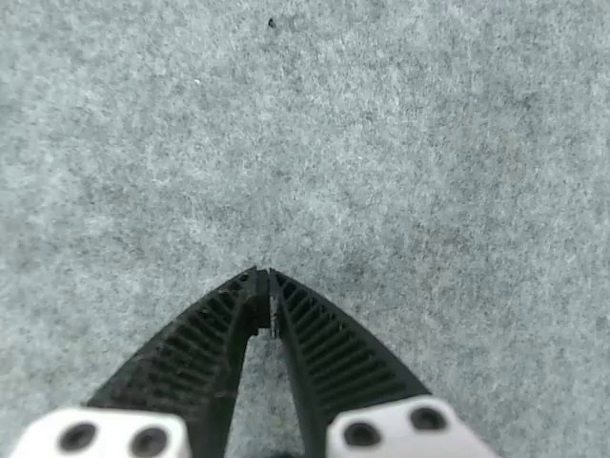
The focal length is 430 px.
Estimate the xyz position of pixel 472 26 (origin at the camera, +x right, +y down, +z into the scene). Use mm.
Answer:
(62, -71, 156)

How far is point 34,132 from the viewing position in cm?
13.6

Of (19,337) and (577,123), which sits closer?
(19,337)

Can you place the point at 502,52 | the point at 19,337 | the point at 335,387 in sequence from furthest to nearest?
the point at 502,52 > the point at 19,337 > the point at 335,387

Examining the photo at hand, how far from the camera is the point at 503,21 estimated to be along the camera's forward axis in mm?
158

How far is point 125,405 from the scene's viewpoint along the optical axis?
0.263 feet

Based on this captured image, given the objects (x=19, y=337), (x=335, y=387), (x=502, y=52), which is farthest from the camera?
(x=502, y=52)

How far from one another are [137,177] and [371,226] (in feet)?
0.256

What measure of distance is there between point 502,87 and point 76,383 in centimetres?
17.4

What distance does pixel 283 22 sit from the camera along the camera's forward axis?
0.145m

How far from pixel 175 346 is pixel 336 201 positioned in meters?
0.073

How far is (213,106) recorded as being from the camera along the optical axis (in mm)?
143

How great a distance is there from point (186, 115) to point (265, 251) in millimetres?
51

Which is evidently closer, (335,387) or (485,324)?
(335,387)

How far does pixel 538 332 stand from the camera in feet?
0.500

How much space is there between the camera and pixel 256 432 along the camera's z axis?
142mm

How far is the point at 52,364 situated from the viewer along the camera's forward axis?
13.4 cm

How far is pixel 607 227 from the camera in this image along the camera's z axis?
0.159 metres

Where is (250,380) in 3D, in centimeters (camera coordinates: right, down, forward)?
(-1.6, 5.2, 14.3)

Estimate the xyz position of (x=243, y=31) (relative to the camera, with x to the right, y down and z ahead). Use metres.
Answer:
(-0.018, -0.063, 0.143)

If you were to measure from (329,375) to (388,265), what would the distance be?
0.208ft

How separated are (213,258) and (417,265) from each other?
0.069 m
